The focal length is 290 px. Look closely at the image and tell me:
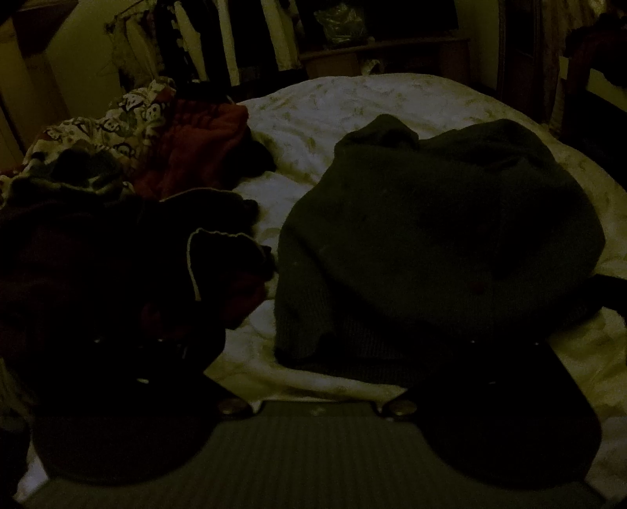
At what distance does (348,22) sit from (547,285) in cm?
198.1

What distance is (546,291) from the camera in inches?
8.14

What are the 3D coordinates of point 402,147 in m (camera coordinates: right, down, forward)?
(0.114, -0.141, 0.367)

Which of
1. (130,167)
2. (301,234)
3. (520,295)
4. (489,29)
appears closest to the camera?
(520,295)

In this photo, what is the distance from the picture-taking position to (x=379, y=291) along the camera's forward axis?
0.281 m

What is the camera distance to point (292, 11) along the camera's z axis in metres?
1.490

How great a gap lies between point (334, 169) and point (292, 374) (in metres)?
0.284

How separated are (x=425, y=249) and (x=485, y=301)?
8.9 cm

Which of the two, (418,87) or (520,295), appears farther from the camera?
(418,87)

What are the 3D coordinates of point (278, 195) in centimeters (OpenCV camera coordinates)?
(-7.2, -10.0, 51.0)

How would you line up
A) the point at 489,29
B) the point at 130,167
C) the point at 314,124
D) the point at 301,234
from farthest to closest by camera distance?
1. the point at 489,29
2. the point at 314,124
3. the point at 130,167
4. the point at 301,234

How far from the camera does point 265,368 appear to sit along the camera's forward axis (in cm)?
24.6

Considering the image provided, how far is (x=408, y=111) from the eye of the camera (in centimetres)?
64.7

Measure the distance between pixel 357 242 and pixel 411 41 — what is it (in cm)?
191.5

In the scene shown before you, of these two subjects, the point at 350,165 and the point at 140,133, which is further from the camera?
the point at 140,133

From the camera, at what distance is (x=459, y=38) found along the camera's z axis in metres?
1.489

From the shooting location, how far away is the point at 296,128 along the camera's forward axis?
71.5cm

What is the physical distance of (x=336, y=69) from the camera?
163.5 centimetres

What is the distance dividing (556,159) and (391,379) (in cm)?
47.8

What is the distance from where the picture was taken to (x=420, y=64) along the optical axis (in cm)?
161.1

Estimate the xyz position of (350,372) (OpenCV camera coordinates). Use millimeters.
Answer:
(29, 112, 252)

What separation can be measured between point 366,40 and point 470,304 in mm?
1941

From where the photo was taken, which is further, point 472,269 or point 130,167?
point 130,167
